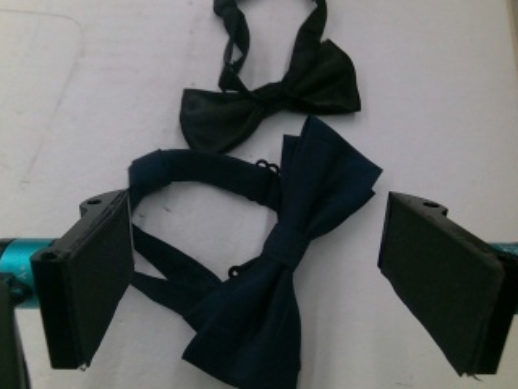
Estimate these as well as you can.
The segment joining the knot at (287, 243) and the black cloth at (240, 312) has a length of three centimetres.
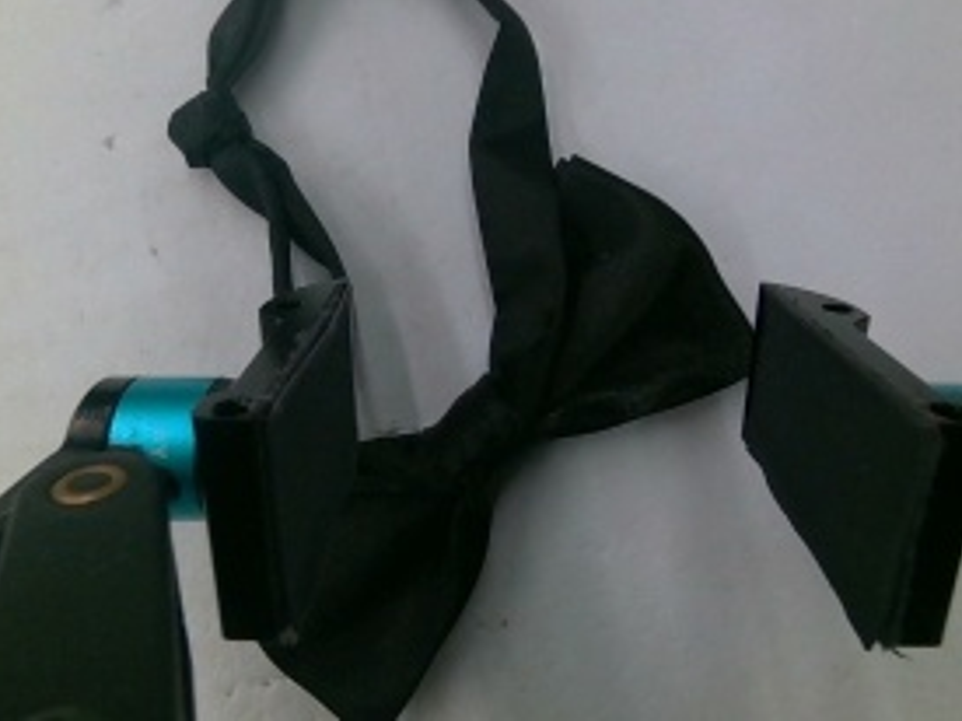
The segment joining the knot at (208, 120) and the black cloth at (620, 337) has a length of nine centimetres.
